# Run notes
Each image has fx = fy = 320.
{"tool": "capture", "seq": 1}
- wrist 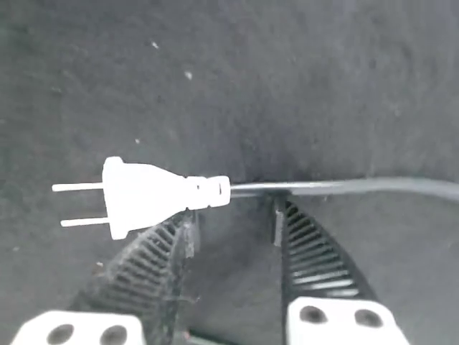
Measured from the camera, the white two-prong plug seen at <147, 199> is 0.108 metres away.
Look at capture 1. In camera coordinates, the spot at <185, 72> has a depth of 0.093 metres.
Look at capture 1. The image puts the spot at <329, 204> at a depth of 0.124 metres.
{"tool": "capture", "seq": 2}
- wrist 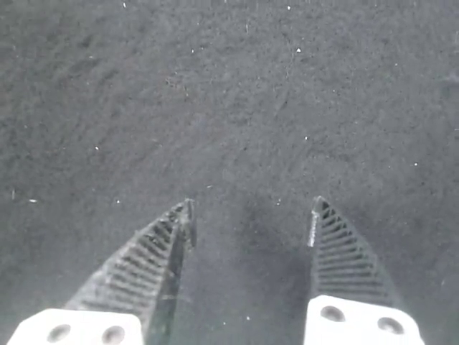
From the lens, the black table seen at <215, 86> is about 0.164 metres away.
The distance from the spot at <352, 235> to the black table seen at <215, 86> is 0.097 metres.
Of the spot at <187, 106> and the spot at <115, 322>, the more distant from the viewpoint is the spot at <187, 106>.
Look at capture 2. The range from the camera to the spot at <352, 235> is 0.106 metres.
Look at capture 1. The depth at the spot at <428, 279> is 0.157 metres.
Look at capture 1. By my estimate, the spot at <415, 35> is 0.101 metres from the camera.
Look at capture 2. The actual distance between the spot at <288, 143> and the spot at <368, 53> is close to 0.062 metres.
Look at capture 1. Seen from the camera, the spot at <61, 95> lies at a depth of 0.089 metres.
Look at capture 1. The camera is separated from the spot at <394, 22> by 0.098 metres.
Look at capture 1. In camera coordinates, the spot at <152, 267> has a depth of 0.092 metres.
